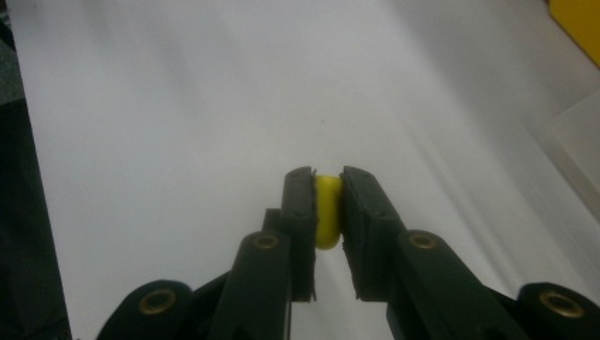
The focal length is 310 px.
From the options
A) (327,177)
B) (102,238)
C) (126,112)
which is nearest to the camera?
(327,177)

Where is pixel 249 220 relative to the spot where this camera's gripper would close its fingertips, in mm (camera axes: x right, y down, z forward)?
(-33, 18, 36)

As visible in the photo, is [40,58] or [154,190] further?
[40,58]

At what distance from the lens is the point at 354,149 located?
0.160m

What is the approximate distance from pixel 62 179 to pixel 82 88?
0.174ft

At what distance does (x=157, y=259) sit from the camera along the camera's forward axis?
0.142 m

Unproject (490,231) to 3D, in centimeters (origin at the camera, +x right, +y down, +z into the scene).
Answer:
(9.2, 3.0, 14.7)

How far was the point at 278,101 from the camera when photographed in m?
0.169

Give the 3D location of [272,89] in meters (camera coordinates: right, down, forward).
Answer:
(-0.015, -0.044, 0.171)

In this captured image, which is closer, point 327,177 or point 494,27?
point 327,177

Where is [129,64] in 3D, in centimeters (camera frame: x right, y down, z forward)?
(-9.8, -6.1, 17.6)

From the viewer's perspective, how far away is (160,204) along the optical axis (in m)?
0.150

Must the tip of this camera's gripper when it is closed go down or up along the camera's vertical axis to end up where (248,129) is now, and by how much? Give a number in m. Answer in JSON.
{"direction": "up", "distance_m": 0.028}

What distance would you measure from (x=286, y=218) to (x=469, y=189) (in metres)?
0.120

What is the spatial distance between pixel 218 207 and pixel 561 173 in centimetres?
17.4

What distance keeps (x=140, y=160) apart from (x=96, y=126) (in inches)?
1.30

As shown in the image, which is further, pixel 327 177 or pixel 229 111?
pixel 229 111

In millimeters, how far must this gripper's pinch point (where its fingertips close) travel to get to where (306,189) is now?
28

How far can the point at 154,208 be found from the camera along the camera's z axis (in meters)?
0.150

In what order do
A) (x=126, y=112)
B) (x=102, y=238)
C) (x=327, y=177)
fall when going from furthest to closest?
(x=126, y=112)
(x=102, y=238)
(x=327, y=177)

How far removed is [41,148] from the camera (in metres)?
0.160

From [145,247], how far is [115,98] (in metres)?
0.085

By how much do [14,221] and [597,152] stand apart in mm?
283

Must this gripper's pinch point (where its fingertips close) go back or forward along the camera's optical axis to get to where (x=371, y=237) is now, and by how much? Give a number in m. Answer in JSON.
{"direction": "back", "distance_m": 0.041}

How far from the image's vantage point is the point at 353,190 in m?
0.084

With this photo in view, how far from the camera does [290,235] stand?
7.1cm

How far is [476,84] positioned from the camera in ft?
0.565
